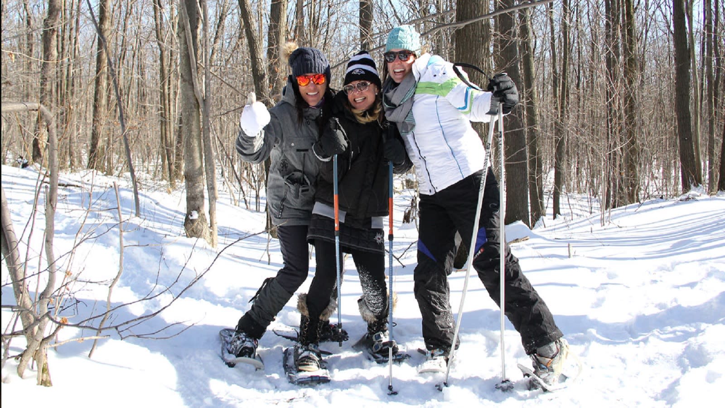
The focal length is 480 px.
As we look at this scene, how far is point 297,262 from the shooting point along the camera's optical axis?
3.14 meters

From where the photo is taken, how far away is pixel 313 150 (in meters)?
3.13

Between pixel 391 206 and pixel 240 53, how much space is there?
46.7ft

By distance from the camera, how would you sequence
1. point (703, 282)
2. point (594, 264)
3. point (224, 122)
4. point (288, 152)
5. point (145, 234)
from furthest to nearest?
point (224, 122) > point (145, 234) > point (594, 264) > point (703, 282) > point (288, 152)

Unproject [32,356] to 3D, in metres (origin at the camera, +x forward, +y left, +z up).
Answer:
(2.30, 1.57, -0.72)

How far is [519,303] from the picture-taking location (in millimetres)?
2723

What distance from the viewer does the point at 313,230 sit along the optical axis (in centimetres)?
308

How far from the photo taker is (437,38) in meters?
7.20

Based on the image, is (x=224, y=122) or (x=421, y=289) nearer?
(x=421, y=289)

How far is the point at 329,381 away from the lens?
9.43 feet

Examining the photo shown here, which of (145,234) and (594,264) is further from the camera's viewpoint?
(145,234)

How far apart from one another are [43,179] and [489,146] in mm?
2299

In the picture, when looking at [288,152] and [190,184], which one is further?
[190,184]

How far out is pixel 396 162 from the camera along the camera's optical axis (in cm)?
304

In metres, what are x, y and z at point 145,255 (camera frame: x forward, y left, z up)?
(4.51, 2.02, -0.47)

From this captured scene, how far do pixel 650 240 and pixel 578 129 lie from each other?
228 inches

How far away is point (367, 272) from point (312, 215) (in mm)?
516

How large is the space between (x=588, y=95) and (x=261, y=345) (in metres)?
10.7

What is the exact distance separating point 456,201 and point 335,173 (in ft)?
2.53

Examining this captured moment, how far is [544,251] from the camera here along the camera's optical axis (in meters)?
5.39

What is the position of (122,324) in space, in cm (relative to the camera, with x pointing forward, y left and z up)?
(219, 109, -54)

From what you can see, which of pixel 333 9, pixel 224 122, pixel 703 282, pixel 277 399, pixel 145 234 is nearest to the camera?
pixel 277 399

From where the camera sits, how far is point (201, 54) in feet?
24.8
